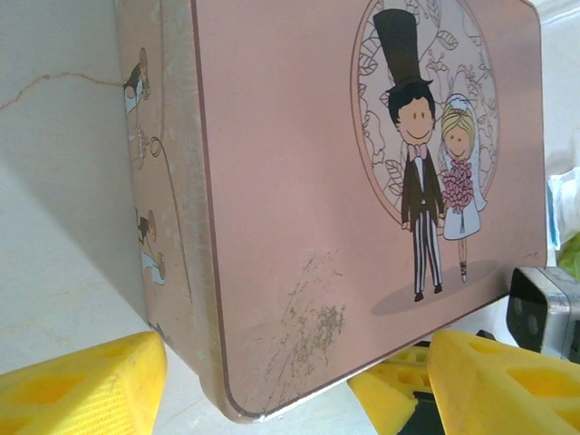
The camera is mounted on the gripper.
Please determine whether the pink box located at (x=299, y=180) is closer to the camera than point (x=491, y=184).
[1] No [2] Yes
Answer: [2] Yes
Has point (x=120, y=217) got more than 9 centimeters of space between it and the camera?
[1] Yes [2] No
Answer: [1] Yes
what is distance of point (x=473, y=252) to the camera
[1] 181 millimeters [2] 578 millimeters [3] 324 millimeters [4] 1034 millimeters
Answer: [1] 181 millimeters
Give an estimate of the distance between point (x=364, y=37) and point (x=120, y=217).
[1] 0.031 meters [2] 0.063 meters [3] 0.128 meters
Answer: [3] 0.128 meters
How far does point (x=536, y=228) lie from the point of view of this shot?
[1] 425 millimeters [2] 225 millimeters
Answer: [2] 225 millimeters
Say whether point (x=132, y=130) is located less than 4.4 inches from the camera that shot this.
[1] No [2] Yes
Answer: [1] No
